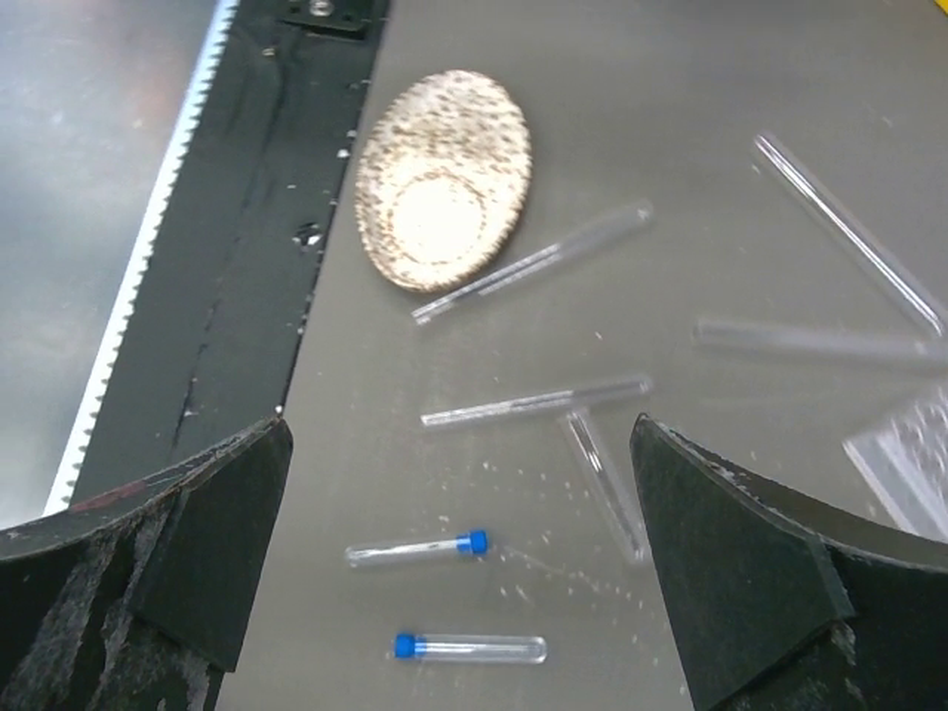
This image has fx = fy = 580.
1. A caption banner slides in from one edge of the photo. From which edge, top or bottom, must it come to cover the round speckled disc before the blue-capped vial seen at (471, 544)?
top
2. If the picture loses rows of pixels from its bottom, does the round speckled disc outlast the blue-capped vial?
yes
